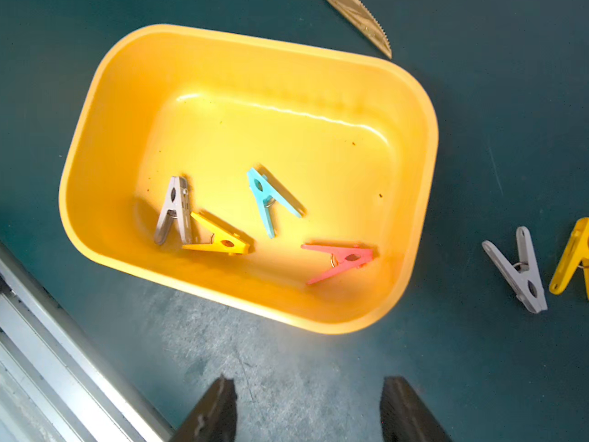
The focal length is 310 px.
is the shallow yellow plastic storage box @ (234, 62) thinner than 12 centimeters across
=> Nope.
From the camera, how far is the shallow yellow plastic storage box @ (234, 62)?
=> The shallow yellow plastic storage box @ (234, 62) sits about 24.7 centimeters away.
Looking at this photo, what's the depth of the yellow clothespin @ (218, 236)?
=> Maybe 25.5 centimeters.
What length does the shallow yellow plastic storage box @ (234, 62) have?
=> Roughly 25.1 centimeters.
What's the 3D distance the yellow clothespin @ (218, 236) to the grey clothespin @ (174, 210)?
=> It comes to 4.7 centimeters.
